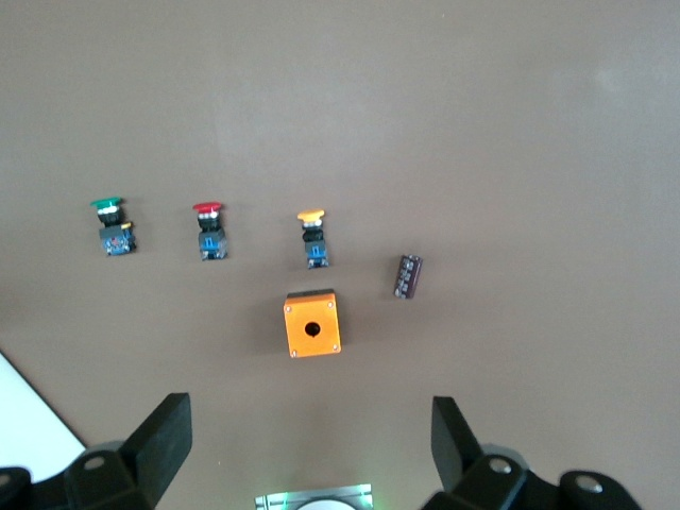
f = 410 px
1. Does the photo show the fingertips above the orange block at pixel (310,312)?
no
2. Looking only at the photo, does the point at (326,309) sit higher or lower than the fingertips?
higher
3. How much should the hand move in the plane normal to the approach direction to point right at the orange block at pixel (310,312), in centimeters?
left by 2.9 centimeters; down by 6.4 centimeters
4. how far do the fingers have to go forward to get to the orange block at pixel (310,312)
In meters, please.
about 0.399 meters
